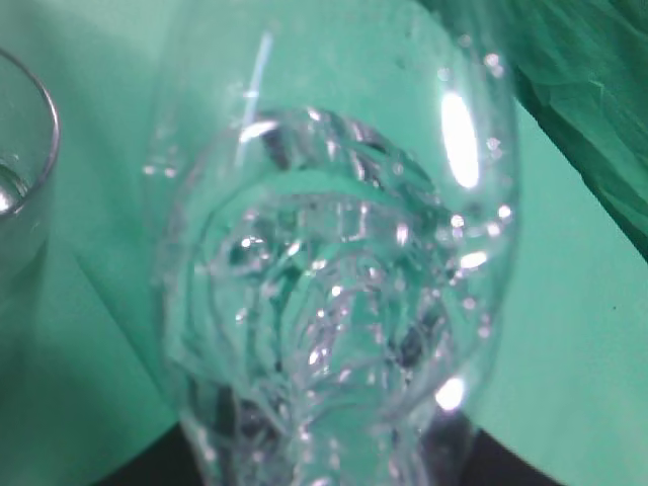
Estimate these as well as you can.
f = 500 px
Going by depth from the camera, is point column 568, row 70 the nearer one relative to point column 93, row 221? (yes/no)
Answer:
No.
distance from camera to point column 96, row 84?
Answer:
274 millimetres.
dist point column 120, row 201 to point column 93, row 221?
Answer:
16 millimetres.
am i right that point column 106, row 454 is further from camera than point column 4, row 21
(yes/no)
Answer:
No.
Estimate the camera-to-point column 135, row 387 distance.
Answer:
219 millimetres.
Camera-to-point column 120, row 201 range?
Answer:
251 millimetres.
